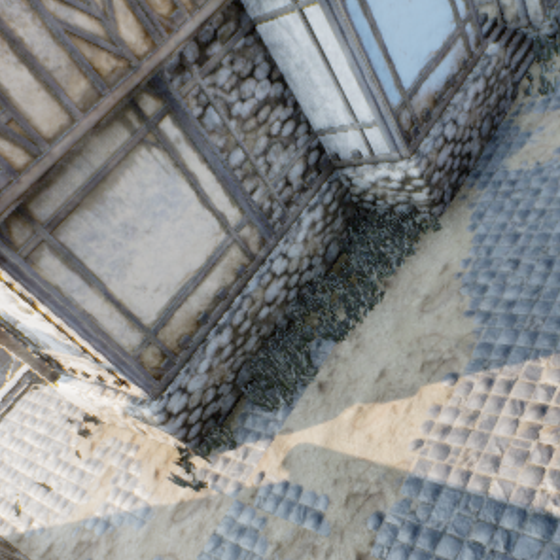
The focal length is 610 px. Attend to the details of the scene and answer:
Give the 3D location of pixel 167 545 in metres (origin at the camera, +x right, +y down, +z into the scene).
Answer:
(-1.46, 3.52, 7.76)

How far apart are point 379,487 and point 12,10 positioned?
240 inches

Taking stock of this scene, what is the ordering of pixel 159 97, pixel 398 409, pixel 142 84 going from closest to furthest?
pixel 398 409 < pixel 142 84 < pixel 159 97

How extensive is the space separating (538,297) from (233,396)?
459 centimetres

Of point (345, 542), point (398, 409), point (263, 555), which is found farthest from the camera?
point (398, 409)

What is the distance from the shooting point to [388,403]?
7.44 m

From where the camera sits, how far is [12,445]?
12.0 meters

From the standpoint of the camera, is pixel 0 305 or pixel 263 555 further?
pixel 0 305

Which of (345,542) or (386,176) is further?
(386,176)

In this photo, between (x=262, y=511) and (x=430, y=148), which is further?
(x=430, y=148)

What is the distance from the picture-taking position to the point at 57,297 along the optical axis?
7670mm

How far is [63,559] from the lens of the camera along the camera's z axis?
8737 millimetres

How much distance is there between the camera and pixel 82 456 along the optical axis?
10.4 m

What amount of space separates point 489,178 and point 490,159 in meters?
0.54

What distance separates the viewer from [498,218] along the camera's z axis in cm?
897

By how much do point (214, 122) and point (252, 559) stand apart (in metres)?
5.91

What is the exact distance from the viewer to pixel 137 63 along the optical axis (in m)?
7.72

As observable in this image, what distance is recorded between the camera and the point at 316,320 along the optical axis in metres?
9.61

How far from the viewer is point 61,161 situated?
23.7ft

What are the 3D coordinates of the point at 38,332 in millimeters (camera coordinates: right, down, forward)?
(-3331, 837, 9176)

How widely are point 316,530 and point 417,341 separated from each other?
2870 mm

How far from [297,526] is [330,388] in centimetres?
208

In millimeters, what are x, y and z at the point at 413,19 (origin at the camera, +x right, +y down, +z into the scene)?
(2056, -3742, 9588)
